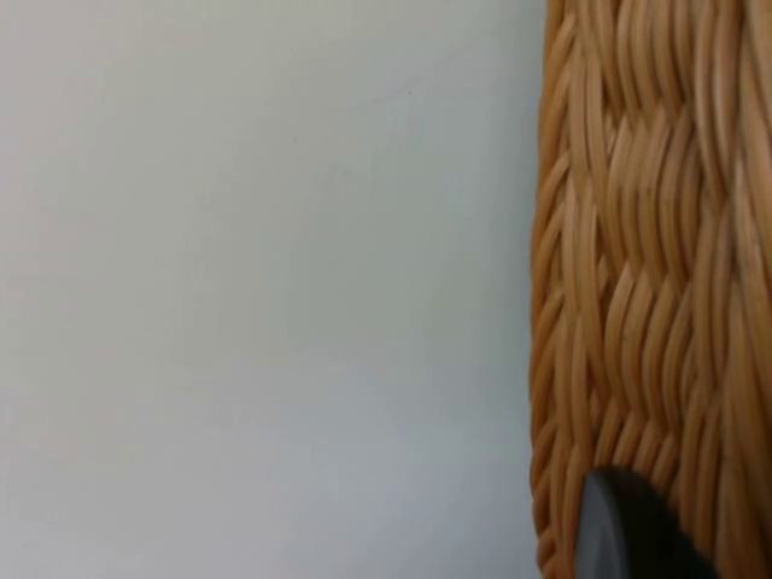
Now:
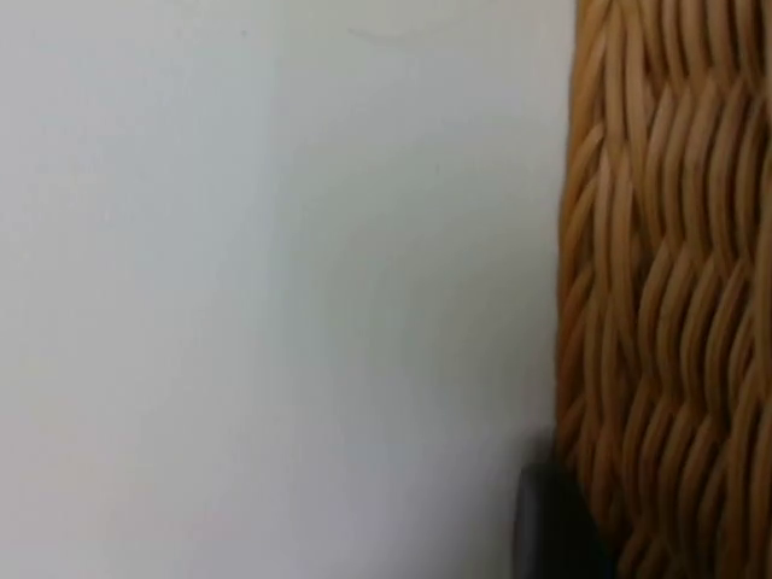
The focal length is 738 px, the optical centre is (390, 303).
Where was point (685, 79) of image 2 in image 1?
moved
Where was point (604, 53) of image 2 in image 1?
moved
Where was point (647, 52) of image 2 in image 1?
moved
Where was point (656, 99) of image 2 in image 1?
moved
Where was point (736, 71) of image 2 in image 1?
moved
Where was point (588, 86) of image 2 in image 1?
moved
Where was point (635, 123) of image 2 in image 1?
moved
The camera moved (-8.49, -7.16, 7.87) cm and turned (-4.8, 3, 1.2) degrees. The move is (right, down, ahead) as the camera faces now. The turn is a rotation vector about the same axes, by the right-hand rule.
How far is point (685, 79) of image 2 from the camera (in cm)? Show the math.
In image 1: it moved, so can't triangulate
Estimated depth ≈ 10.1 cm
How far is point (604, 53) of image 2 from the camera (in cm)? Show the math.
In image 1: it moved, so can't triangulate
Estimated depth ≈ 11.4 cm
